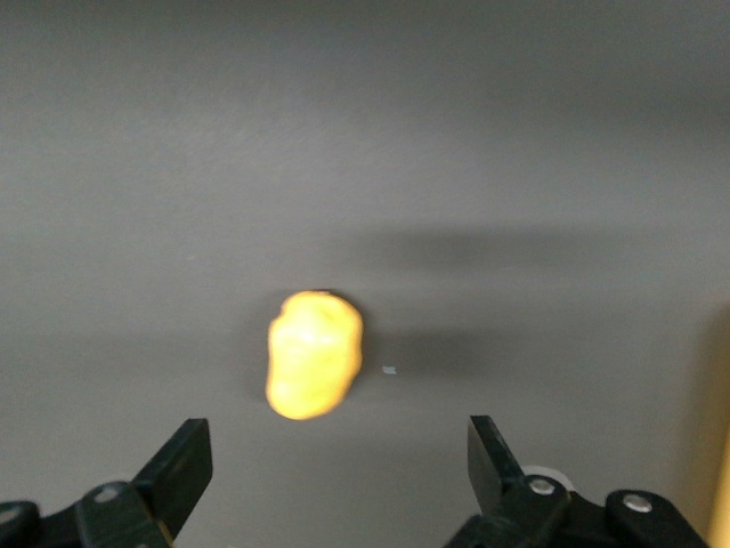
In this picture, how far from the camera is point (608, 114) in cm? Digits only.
30.8
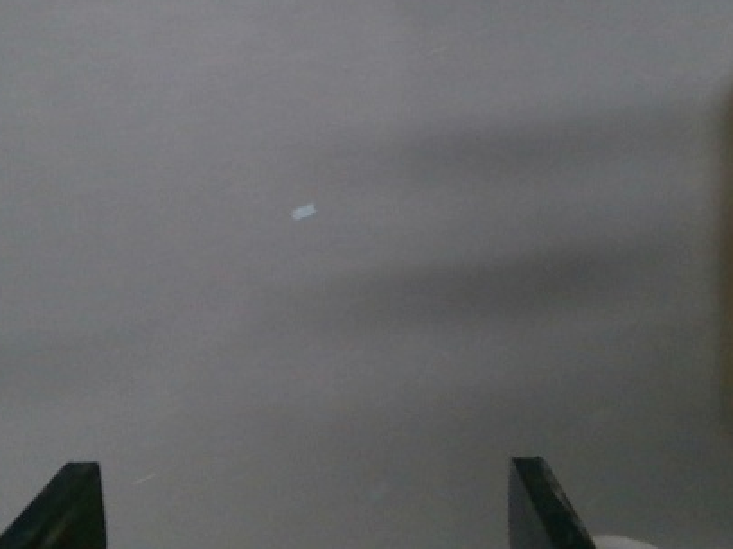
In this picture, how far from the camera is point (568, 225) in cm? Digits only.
41.7
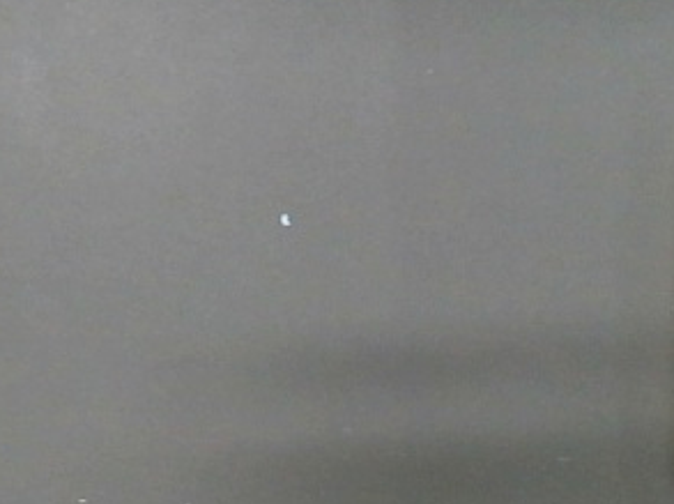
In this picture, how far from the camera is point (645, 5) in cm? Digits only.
55.0
